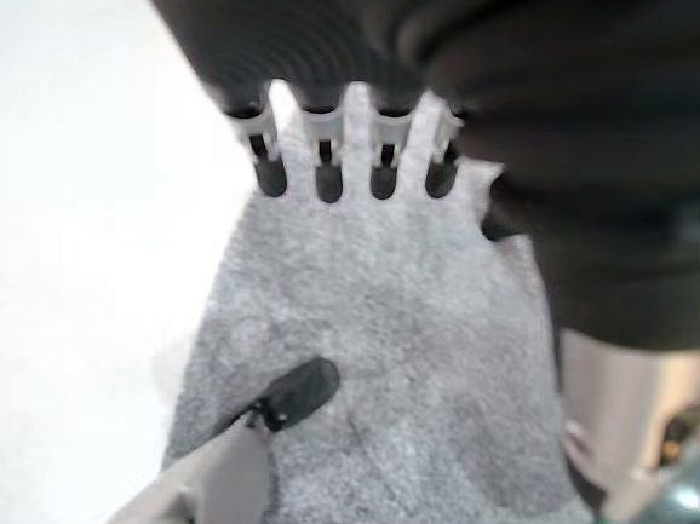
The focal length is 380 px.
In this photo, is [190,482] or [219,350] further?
[219,350]

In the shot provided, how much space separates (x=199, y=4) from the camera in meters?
0.065

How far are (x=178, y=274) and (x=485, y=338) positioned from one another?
1.652ft

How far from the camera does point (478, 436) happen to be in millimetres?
558

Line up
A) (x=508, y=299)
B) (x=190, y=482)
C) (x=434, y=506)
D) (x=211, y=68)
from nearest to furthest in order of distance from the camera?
(x=211, y=68), (x=190, y=482), (x=434, y=506), (x=508, y=299)

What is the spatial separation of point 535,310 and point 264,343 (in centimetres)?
44.7

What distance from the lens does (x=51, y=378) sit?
55.8cm

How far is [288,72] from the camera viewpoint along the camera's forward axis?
86mm

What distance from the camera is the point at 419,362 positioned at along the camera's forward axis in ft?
1.909

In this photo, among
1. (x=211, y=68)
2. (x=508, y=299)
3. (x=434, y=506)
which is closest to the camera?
(x=211, y=68)

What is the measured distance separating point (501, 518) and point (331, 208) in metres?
0.544

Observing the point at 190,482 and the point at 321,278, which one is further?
the point at 321,278

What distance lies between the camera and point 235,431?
0.363 meters

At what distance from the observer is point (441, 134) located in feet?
0.418

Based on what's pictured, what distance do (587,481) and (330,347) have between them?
1.748ft

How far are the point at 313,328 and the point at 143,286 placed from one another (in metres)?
0.275

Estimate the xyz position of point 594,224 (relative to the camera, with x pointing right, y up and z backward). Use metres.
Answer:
(0.030, 0.005, -0.046)

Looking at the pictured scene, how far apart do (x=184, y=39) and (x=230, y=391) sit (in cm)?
55.7

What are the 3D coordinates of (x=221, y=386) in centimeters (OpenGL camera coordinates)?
(-19.3, -18.7, -55.7)

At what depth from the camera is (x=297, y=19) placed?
0.229ft

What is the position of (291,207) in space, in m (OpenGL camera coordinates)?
(-0.099, 0.092, -0.641)

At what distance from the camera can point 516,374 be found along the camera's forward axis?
58.8 cm
